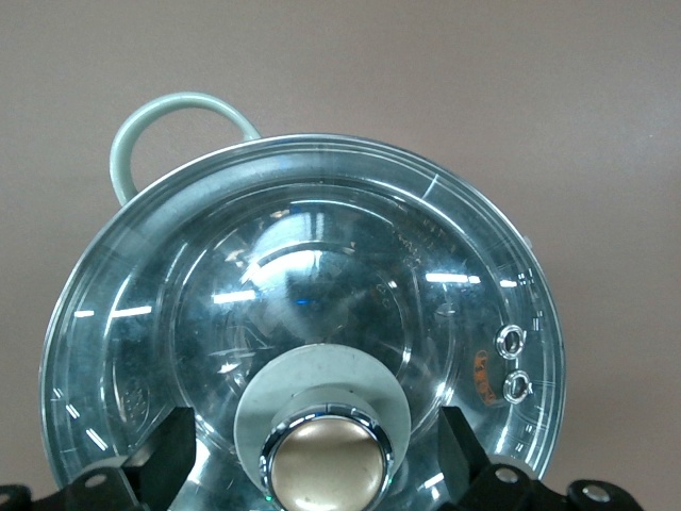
Prompt: whats the distance gripper tips -> the lid near (278, 245)
Response: 7.8 cm.

